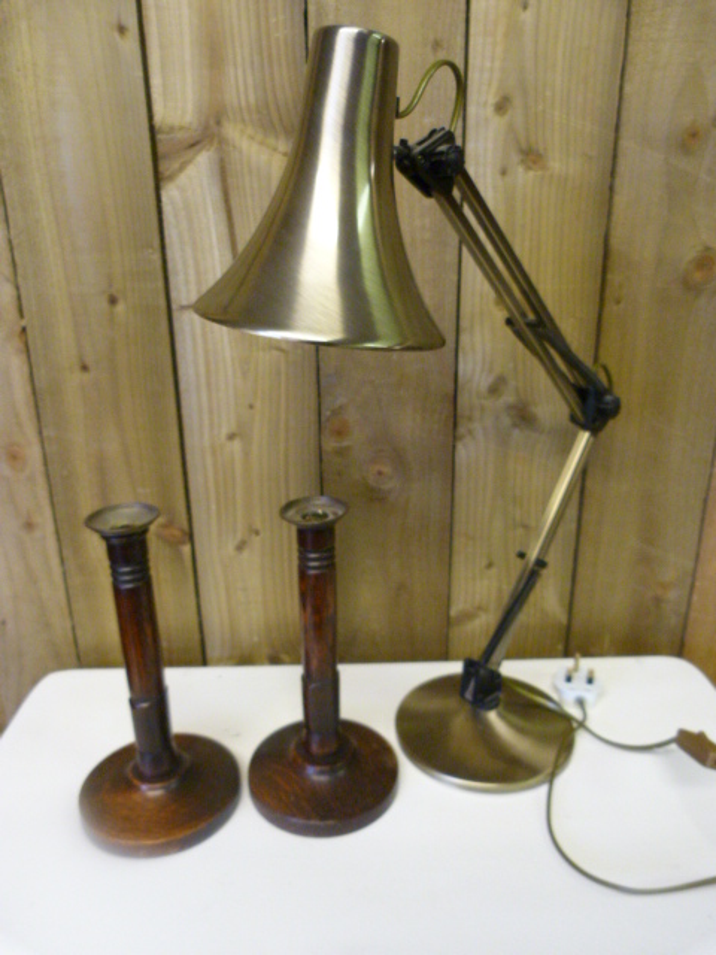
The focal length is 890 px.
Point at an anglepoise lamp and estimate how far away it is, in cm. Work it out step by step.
Location: (385, 308)
Edges: (325, 27), (522, 785)
Apparent span = √((522 - 325)² + (785 - 27)²) = 783 px
True span ≈ 56.5 cm
Depth = focal length · true span / apparent span = 890 · 56.5 / 783 = 64.2 cm
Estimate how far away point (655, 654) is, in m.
1.107
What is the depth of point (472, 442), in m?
0.996
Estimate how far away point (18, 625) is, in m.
1.068
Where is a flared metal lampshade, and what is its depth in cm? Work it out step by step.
Location: (334, 218)
Edges: (316, 340), (358, 30)
Apparent span = √((358 - 316)² + (340 - 30)²) = 313 px
True span ≈ 22.3 cm
Depth = focal length · true span / apparent span = 890 · 22.3 / 313 = 63.4 cm
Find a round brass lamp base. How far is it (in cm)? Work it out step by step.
Location: (482, 736)
Edges: (396, 722), (572, 749)
Apparent span = √((572 - 396)² + (749 - 722)²) = 178 px
True span ≈ 18.2 cm
Depth = focal length · true span / apparent span = 890 · 18.2 / 178 = 91.0 cm
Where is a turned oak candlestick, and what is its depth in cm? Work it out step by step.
Location: (157, 763)
Edges: (124, 506), (166, 852)
Apparent span = √((166 - 124)² + (852 - 506)²) = 349 px
True span ≈ 32.4 cm
Depth = focal length · true span / apparent span = 890 · 32.4 / 349 = 82.6 cm
